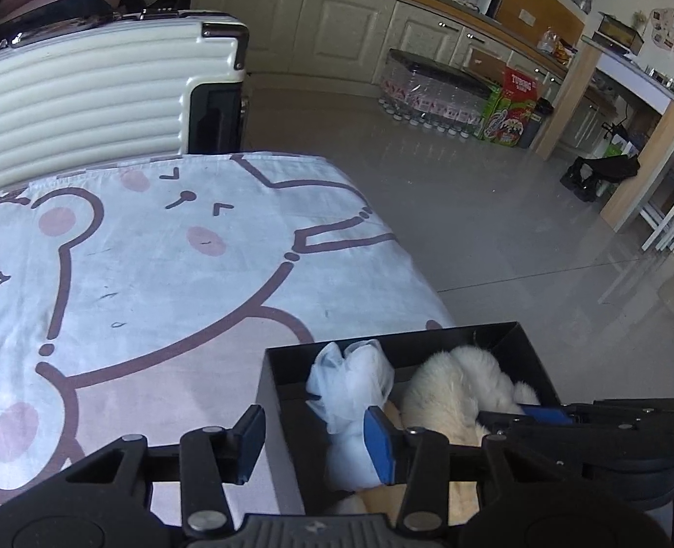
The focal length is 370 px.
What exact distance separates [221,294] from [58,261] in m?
0.168

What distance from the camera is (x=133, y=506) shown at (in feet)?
0.170

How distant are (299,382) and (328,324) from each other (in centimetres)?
8.5

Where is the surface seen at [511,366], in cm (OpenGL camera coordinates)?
(14.1, -6.9, -26.1)

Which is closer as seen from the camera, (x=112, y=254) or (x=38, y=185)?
(x=112, y=254)

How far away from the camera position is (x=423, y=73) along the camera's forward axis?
1113 millimetres

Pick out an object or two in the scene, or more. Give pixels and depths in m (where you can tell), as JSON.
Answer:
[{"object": "cream plush toy", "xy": [458, 388], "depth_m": 0.204}, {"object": "bear-print cloth", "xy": [120, 276], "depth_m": 0.275}, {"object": "black open box", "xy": [277, 388]}, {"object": "cream ribbed suitcase", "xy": [72, 105], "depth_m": 0.299}, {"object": "green carton", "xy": [511, 115], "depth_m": 1.370}]

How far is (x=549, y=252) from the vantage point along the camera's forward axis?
0.907 meters

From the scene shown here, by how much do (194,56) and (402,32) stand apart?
3.889 feet

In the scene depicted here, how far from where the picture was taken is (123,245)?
30.1 centimetres

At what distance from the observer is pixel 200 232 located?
33.6 centimetres

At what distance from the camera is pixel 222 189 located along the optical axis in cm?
39.2

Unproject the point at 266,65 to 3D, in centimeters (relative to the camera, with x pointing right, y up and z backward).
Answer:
(-23.2, 74.8, -112.4)

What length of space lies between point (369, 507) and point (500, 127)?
5.298ft

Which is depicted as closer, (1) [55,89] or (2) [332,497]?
(2) [332,497]

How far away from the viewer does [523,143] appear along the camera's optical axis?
1.560 metres

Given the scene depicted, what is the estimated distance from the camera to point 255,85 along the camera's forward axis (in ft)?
3.831

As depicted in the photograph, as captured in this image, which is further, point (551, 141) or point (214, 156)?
point (551, 141)
